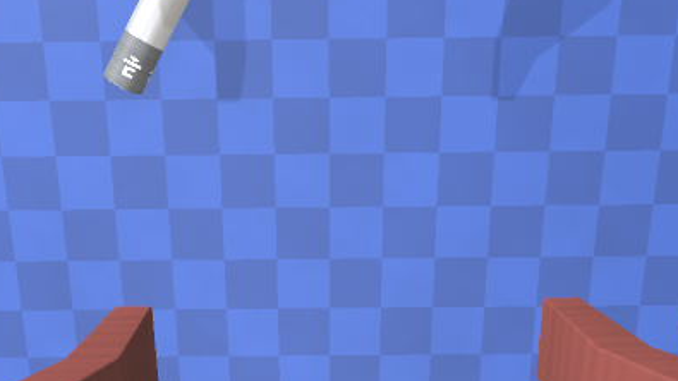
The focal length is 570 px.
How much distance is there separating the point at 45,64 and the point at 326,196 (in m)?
0.11

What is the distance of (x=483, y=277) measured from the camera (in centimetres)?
22.8

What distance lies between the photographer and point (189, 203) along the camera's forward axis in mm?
216

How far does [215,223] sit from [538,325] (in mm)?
135

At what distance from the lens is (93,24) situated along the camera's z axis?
20.3cm

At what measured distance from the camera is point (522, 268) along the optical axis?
8.97 inches

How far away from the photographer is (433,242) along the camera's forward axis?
0.22m

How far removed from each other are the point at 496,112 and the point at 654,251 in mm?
85

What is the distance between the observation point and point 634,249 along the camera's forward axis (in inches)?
9.01

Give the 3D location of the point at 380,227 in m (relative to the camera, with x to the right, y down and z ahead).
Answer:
(0.016, 0.015, 0.222)

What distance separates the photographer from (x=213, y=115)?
21.1 cm

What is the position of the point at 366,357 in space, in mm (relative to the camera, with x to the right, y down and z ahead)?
(11, 69, 232)

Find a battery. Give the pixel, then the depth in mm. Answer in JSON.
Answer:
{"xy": [155, 18], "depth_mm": 190}

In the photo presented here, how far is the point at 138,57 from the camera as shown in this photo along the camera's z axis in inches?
7.57
